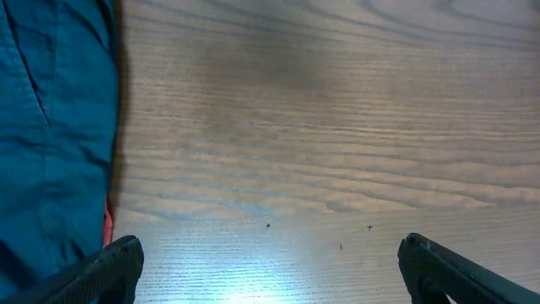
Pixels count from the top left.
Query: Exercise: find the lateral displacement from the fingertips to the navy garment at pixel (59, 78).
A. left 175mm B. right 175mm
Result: A. left 175mm
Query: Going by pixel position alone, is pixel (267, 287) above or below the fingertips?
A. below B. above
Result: A. below
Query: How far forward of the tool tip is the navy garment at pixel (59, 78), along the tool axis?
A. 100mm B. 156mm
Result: B. 156mm
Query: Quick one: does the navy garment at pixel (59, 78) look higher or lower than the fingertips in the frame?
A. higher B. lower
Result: A. higher
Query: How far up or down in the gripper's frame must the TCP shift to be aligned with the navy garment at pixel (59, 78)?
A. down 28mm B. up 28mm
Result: B. up 28mm
